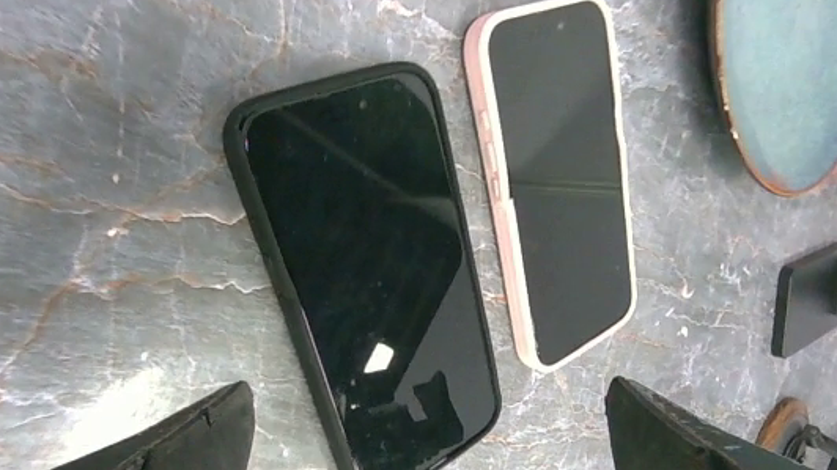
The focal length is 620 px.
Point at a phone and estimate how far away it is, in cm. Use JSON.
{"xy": [542, 60], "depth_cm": 23.7}
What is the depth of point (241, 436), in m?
0.142
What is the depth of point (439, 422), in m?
0.245
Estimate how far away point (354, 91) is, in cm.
19.2
